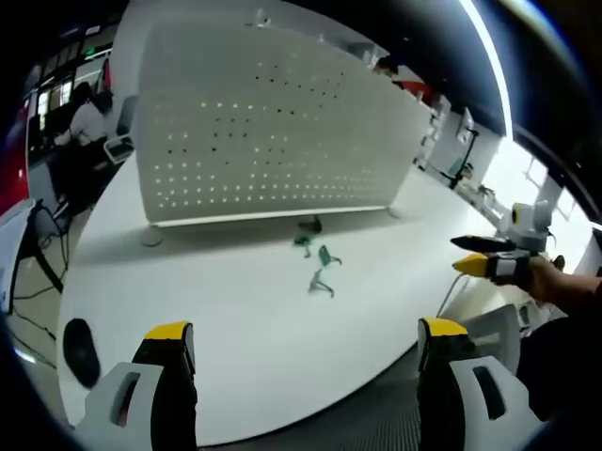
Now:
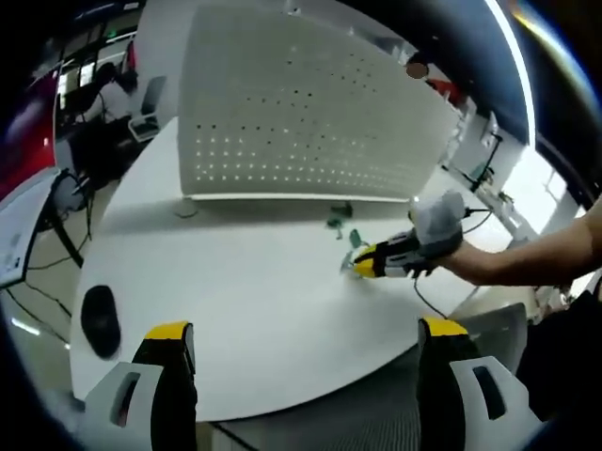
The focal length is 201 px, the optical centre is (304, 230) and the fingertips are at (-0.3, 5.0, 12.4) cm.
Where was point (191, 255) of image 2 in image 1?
[158, 284]
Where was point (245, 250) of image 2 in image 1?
[210, 276]
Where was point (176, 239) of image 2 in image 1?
[145, 268]
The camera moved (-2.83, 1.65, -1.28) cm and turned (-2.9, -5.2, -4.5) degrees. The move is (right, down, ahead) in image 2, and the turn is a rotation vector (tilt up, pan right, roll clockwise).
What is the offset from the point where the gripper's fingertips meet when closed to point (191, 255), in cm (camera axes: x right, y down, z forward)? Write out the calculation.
In image 1: (158, 284)
Lens distortion: too large to triangulate
Estimated depth ≈ 27.3 cm
Right of the camera ≈ -17.4 cm
Down from the camera ≈ 3.8 cm
Offset = (right, down, depth) - fingertips = (-17.4, 3.8, 27.3) - (-0.3, 5.0, 12.4) = (-17.1, -1.2, 14.9) cm
Between the fingers? no
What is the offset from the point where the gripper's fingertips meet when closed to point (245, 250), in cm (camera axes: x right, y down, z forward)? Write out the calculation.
In image 1: (210, 276)
Lens distortion: too large to triangulate
Estimated depth ≈ 31.1 cm
Right of the camera ≈ -9.3 cm
Down from the camera ≈ 3.2 cm
Offset = (right, down, depth) - fingertips = (-9.3, 3.2, 31.1) - (-0.3, 5.0, 12.4) = (-9.0, -1.8, 18.7) cm
Between the fingers? no
